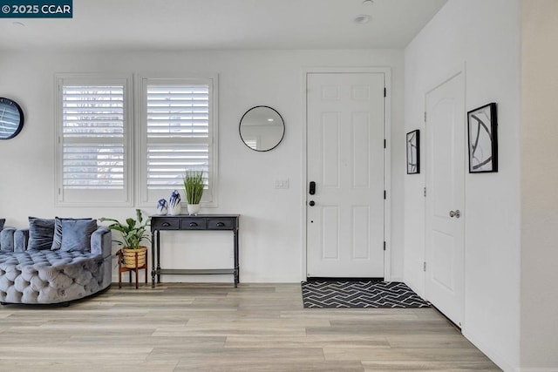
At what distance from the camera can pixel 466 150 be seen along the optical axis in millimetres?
2760

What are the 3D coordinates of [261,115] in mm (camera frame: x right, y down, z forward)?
(-208, -820, 4219)

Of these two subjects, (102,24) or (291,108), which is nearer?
(102,24)

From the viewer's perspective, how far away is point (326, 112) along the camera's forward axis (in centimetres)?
423

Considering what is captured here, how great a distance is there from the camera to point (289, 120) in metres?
4.23

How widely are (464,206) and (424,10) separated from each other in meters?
1.79

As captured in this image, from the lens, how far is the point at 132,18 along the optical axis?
134 inches

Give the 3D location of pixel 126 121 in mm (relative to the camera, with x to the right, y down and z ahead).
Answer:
(-1777, -754, 4242)

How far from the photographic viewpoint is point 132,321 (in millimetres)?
3086

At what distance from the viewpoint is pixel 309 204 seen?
13.9ft

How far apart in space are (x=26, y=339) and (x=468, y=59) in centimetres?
394

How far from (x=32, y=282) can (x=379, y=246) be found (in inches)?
140

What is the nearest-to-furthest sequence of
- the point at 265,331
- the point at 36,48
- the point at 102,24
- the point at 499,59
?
the point at 499,59 < the point at 265,331 < the point at 102,24 < the point at 36,48

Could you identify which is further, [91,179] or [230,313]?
[91,179]

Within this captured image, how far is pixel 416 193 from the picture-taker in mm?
3797

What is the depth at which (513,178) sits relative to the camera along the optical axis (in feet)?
7.07

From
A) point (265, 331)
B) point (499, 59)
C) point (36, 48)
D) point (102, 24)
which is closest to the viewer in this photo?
point (499, 59)

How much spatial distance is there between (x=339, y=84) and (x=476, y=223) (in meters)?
2.30

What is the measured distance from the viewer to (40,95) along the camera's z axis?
14.0 ft

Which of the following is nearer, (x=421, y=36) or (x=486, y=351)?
(x=486, y=351)

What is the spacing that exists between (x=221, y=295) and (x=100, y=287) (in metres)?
1.24

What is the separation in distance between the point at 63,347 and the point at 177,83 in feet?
9.46

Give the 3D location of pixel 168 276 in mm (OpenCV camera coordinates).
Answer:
(-1288, 1059, 4242)
